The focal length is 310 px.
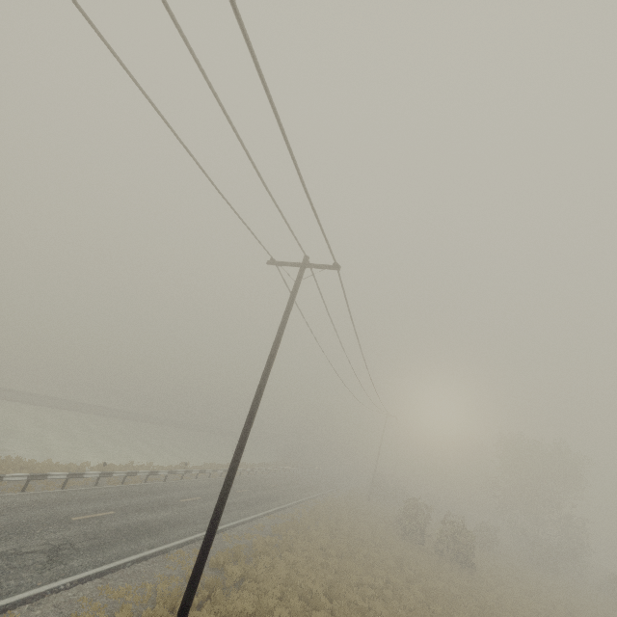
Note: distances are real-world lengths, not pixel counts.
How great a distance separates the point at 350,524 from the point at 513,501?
28.2 meters

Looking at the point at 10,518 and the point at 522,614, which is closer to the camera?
the point at 10,518

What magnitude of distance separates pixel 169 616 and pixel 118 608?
173cm

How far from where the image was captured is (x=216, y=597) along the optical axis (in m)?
11.1

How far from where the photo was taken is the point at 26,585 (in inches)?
358

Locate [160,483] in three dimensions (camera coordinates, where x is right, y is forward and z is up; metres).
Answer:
(-10.82, 22.55, -12.79)

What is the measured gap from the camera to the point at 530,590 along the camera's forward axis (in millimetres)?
22906

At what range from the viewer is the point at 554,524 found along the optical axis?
34781mm

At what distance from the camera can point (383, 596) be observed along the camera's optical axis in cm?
1516

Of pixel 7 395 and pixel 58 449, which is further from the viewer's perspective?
pixel 7 395

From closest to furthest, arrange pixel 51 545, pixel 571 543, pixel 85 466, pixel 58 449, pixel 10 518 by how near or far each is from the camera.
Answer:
1. pixel 51 545
2. pixel 10 518
3. pixel 85 466
4. pixel 58 449
5. pixel 571 543

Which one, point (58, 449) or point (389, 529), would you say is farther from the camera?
point (389, 529)

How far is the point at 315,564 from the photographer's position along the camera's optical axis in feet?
54.2

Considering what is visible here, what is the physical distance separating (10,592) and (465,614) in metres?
20.3

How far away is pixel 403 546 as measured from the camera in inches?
985

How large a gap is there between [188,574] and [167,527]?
4243 mm

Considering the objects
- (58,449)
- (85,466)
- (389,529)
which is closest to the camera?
(85,466)

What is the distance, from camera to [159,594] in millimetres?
10438
